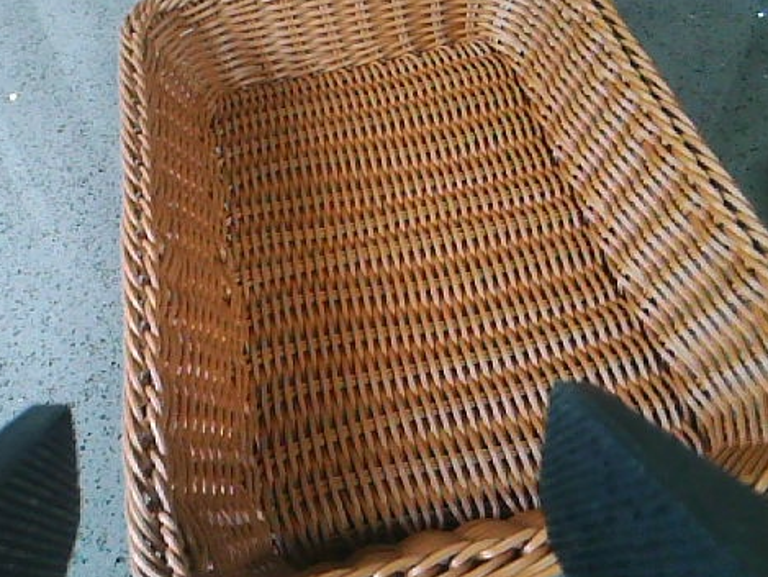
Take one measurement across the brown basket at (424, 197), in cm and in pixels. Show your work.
Actual size ~ 23.6 cm
Edge pixels: (126, 331), (744, 198)
Size in the image = sqrt((744 - 126)**2 + (331 - 198)**2) = 632 px
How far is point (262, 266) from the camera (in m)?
0.376
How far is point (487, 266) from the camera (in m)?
0.363
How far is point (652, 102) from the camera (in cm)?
34.3
